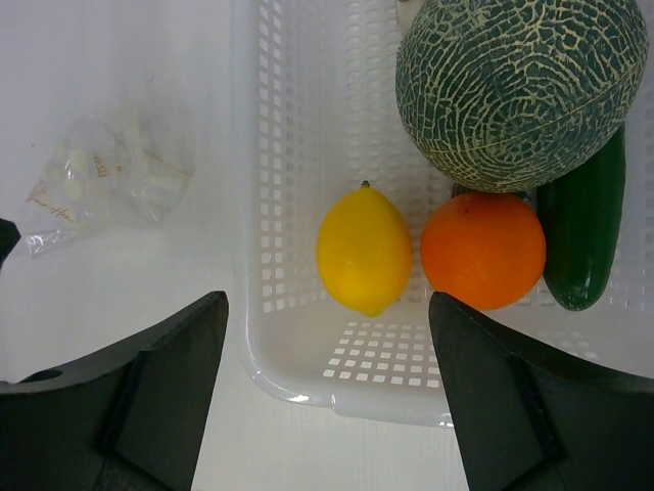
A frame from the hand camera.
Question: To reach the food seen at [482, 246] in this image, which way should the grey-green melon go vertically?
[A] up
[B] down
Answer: B

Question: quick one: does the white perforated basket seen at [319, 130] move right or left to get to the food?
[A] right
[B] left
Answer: A

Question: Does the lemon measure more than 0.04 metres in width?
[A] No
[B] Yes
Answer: B

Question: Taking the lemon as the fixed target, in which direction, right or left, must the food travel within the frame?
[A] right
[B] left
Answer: B

